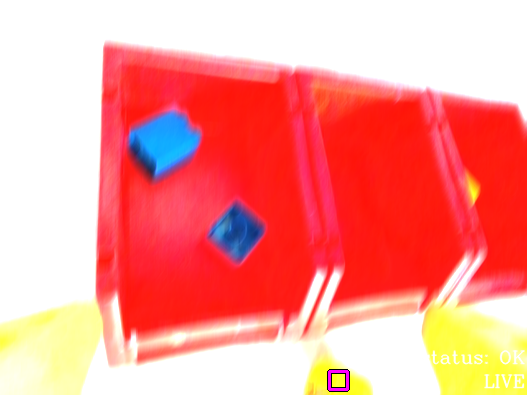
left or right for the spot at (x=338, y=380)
right

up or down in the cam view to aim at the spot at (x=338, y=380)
down

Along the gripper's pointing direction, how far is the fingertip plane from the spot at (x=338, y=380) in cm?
7.0 centimetres

